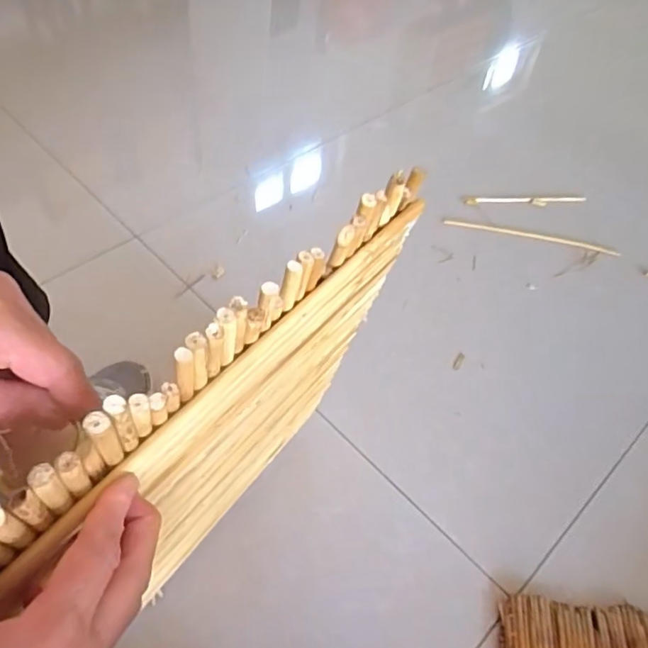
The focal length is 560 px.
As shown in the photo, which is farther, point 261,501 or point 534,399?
point 534,399

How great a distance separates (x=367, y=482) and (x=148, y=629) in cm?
30.5

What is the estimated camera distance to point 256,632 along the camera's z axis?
624mm

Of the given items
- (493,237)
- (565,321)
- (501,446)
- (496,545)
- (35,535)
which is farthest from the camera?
(493,237)

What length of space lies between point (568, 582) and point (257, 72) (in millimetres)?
2451

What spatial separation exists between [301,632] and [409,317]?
0.482m

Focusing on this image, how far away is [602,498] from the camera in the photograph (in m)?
0.746

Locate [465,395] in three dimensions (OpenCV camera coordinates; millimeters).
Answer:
(210, 107, 831)

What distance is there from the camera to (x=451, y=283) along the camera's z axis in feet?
3.214

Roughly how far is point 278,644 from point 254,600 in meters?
0.055

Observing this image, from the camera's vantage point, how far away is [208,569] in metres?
0.666

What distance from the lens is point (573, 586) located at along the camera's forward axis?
26.07 inches

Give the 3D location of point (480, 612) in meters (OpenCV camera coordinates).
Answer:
(0.180, 0.333, 0.644)

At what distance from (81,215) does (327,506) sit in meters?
1.956

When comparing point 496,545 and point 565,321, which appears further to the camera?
point 565,321

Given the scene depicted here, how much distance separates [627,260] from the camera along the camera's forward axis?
3.368 feet

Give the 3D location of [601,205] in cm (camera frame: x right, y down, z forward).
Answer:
(55.3, -23.7, 111.3)

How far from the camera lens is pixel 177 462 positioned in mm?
334

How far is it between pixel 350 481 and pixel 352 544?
80 millimetres

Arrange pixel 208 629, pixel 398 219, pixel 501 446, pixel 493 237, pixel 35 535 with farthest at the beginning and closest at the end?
1. pixel 493 237
2. pixel 501 446
3. pixel 208 629
4. pixel 398 219
5. pixel 35 535

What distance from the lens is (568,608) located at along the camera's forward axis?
643mm

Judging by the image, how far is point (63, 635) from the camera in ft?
0.669

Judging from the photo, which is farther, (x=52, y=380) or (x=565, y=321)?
(x=565, y=321)
